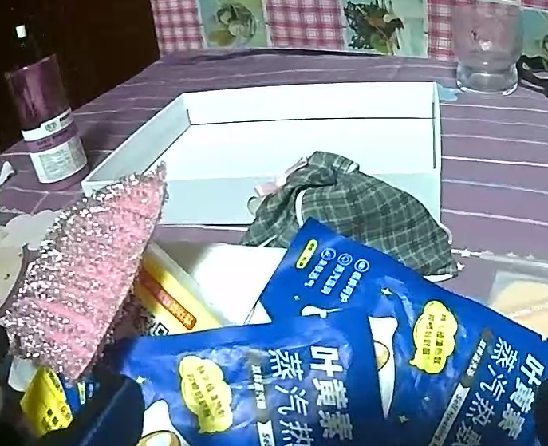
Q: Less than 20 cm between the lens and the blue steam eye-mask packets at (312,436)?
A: yes
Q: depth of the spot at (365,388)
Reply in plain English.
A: The spot at (365,388) is at a depth of 15.7 cm.
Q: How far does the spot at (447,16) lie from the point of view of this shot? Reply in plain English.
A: In this image, the depth of the spot at (447,16) is roughly 58.9 cm.
